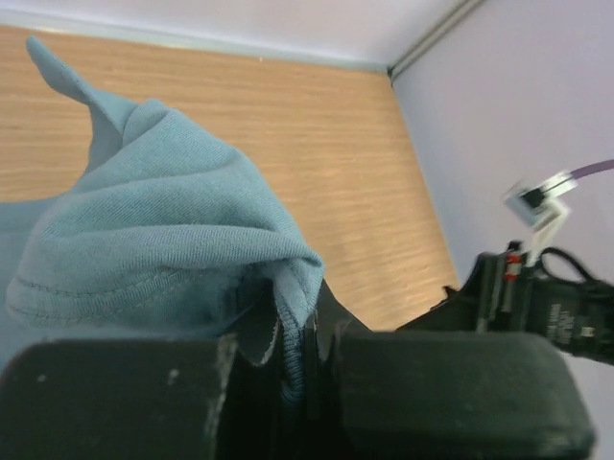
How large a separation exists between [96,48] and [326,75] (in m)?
0.419

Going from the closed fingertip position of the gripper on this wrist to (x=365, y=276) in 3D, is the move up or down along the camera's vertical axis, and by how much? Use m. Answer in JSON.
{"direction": "down", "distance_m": 0.060}

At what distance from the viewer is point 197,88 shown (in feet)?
1.981

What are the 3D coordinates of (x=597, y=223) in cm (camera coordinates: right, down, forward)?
(48.5, -1.4, 62.4)

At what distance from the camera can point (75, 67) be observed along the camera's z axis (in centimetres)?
51.5

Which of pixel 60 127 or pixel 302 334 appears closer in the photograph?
pixel 302 334

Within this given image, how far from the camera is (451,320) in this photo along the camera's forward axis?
0.308 m

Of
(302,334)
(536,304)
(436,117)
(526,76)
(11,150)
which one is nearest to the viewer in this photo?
(302,334)

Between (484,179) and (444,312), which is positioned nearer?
(444,312)

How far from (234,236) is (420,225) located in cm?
72.5

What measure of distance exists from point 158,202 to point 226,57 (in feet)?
2.047

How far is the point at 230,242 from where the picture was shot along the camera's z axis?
10.3 centimetres

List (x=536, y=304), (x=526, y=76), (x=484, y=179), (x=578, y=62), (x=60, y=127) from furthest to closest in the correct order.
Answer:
(x=484, y=179), (x=526, y=76), (x=578, y=62), (x=60, y=127), (x=536, y=304)

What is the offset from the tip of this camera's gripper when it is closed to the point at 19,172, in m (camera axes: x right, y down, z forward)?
(-0.342, -0.090, 0.297)

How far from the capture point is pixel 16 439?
0.093ft

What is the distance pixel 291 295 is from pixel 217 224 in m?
0.034

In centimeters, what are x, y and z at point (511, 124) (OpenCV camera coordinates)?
(38.9, -20.6, 71.2)

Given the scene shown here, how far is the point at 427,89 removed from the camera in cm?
85.0

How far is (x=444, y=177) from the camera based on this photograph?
844 mm

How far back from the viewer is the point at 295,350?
88mm

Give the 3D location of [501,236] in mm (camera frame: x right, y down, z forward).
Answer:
(391, 8, 757)

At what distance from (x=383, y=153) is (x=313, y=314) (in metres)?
0.731

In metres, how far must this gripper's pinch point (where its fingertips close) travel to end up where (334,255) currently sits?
0.501

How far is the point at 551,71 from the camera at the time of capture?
0.649 m

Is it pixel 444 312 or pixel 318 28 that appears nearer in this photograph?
pixel 444 312

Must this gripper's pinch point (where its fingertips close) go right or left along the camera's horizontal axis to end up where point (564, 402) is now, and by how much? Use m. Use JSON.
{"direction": "right", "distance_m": 0.025}
